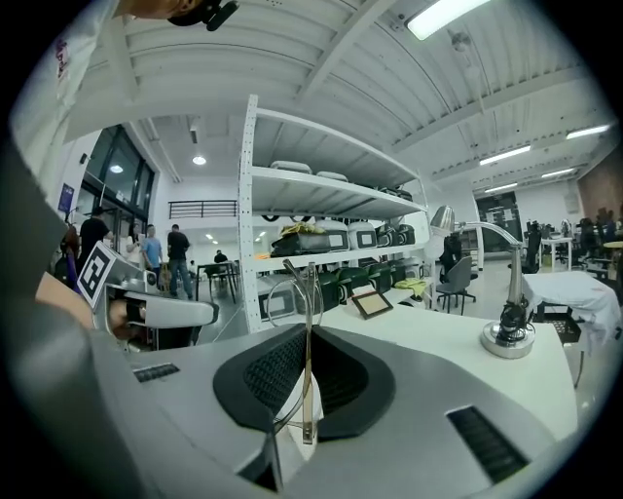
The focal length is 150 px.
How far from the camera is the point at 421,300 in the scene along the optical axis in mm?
1426

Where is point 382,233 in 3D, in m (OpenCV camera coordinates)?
(0.659, -0.143, 1.291)

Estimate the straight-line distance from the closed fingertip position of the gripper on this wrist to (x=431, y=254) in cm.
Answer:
36.2

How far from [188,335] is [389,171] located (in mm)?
1845

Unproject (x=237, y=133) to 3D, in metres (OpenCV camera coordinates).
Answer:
(-2.121, -3.297, 3.283)

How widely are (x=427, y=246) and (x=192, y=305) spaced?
45.9 centimetres

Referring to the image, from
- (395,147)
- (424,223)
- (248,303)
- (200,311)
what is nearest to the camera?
(200,311)

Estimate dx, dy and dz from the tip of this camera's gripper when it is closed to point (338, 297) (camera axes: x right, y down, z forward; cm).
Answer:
(19.3, 28.8, 87.6)

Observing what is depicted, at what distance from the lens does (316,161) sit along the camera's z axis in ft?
3.922

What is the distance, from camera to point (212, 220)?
5.267m

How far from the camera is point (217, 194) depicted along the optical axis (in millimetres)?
5260

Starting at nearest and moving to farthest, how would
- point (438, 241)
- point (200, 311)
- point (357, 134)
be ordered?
point (200, 311) → point (438, 241) → point (357, 134)

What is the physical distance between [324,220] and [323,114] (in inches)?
62.99

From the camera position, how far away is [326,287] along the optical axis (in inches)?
36.02

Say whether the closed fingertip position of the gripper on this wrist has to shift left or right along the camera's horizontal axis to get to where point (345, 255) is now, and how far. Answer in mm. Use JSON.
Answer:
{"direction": "right", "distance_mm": 188}

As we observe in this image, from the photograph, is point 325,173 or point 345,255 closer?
point 345,255

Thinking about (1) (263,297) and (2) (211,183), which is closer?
(1) (263,297)

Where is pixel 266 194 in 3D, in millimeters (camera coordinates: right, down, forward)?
(-284, -340, 869)

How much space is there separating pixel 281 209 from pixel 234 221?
5.378 metres

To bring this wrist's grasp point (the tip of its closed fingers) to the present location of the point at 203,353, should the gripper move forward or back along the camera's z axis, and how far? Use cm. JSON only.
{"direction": "back", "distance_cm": 5.4}

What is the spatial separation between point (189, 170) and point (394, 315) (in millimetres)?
7250

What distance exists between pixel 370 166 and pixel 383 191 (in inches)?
11.06

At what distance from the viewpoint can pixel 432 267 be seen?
57.10 inches

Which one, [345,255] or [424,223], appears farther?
[424,223]

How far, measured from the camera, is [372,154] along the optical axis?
1086 mm

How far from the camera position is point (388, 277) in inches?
47.70

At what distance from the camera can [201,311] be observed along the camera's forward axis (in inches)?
5.09
